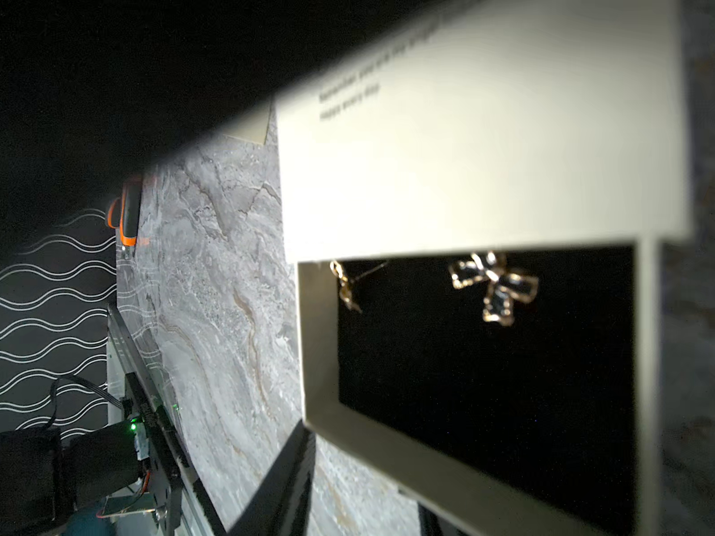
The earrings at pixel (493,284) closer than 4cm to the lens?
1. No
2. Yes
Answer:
1. No
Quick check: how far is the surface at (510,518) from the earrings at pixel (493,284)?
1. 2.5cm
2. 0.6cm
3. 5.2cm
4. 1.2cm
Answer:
3. 5.2cm
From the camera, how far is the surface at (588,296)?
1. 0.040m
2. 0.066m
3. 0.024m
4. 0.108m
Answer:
2. 0.066m
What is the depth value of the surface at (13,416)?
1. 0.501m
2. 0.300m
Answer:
1. 0.501m
